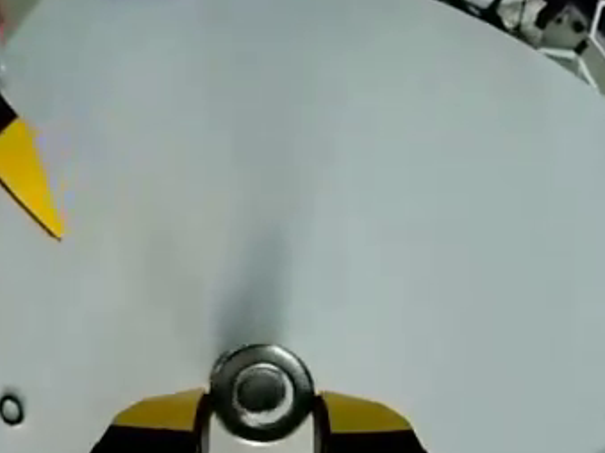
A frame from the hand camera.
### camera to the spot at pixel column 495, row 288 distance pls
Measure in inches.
9.3 in

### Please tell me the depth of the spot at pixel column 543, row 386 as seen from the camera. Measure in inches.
8.8 in

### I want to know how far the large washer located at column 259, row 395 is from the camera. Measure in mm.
123 mm

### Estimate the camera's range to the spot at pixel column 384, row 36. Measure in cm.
29.7 cm

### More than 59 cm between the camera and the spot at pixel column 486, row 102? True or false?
False

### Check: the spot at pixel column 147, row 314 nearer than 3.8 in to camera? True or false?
False

